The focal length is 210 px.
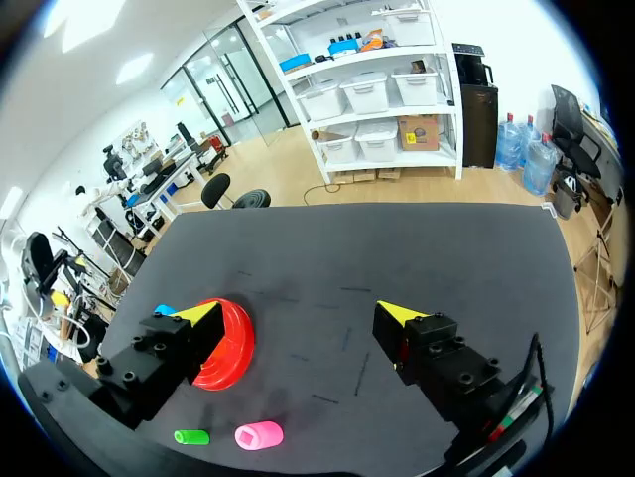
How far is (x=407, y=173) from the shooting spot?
1463 mm

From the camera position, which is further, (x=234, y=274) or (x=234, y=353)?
(x=234, y=274)

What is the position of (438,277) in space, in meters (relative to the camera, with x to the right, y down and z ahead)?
(0.182, 0.063, 0.243)

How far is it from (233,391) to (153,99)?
17.548ft

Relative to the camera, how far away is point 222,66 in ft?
8.95

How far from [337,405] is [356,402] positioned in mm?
23

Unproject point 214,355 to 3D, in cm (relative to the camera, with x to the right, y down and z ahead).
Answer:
(-14.3, 19.4, 26.7)

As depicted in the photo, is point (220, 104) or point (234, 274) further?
point (220, 104)

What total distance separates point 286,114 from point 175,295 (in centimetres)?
349.8

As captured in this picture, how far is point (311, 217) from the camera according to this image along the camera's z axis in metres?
0.43

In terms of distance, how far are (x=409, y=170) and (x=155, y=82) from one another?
5317mm

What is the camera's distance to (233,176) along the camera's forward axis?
2.74 m

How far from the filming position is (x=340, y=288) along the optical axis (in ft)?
0.98

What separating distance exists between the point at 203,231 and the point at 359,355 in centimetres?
53.7

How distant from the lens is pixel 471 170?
119.8 centimetres

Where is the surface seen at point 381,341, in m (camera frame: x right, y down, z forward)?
(0.043, 0.063, 0.103)

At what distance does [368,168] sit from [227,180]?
3.506ft

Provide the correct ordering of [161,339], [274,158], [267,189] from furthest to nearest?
[274,158] > [267,189] > [161,339]

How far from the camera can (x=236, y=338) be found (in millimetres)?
280

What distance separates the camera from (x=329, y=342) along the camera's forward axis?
0.817 ft

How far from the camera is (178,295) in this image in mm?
430

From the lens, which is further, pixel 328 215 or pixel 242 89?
pixel 242 89

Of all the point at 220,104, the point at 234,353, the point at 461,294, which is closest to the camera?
the point at 461,294
